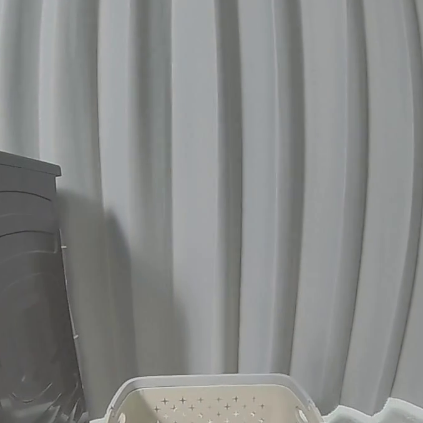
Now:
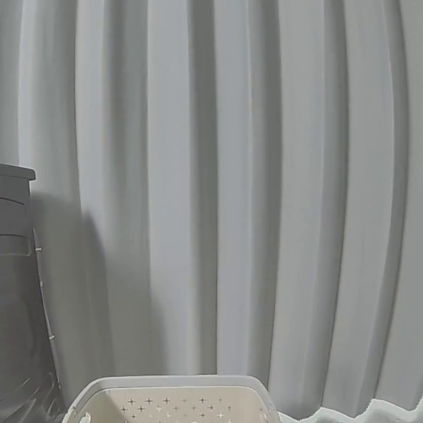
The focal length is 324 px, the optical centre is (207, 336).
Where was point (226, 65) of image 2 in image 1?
[252, 67]
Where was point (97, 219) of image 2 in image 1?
[121, 217]
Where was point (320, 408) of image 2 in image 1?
[339, 406]
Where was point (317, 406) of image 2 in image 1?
[335, 404]
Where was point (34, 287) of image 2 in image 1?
[60, 286]
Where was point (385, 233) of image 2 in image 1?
[405, 235]
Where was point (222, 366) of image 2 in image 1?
[245, 366]
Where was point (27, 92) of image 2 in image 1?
[50, 88]
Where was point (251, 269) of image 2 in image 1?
[276, 269]
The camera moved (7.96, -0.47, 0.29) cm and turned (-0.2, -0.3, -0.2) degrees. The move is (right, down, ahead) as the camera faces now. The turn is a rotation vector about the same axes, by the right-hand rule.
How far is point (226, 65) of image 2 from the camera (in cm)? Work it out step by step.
In image 1: (252, 67)
Lens distortion: too large to triangulate
Estimated depth ≈ 74.8 cm
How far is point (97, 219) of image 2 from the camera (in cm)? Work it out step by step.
In image 1: (121, 217)
Lens distortion: too large to triangulate
Estimated depth ≈ 89.8 cm
